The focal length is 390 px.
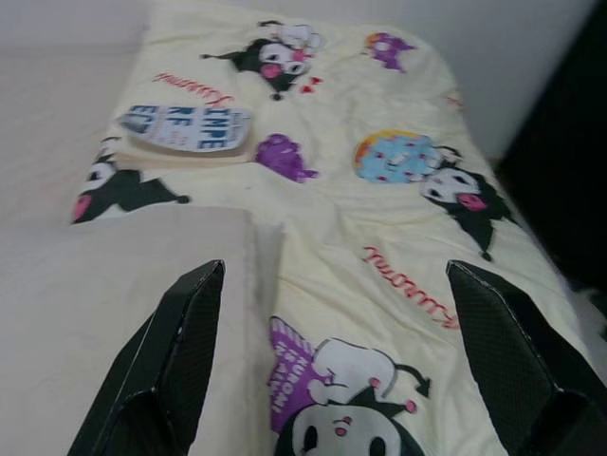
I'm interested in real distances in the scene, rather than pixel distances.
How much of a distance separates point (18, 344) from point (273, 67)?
2.131 feet

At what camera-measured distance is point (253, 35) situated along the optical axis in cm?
81.9

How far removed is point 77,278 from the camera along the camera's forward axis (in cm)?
33.5

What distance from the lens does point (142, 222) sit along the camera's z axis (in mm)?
395

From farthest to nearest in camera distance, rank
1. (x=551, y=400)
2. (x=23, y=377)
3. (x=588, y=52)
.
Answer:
(x=588, y=52), (x=23, y=377), (x=551, y=400)

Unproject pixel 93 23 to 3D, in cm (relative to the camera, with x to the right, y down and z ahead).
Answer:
(-45.1, -42.4, 83.5)

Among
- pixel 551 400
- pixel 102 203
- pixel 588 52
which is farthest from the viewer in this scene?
pixel 588 52

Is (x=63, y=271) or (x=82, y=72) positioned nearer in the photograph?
(x=63, y=271)

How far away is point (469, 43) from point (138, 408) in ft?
3.647

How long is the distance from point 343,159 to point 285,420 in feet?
1.326

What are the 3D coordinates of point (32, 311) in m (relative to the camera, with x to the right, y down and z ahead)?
(-0.219, 0.072, 0.314)

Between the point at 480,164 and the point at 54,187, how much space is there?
0.703 meters

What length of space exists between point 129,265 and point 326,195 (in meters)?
0.322

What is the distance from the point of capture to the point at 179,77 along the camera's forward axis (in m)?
0.726

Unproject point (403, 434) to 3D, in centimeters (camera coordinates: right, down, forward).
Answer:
(9.5, 20.5, 37.6)

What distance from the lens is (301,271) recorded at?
0.497 metres

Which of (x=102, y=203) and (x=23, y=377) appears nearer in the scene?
(x=23, y=377)

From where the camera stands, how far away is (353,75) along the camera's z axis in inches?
30.97

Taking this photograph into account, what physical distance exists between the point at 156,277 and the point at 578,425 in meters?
0.326

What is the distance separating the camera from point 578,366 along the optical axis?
0.071m

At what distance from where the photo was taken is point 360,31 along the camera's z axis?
85.8cm

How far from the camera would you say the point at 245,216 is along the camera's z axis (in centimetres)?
42.8
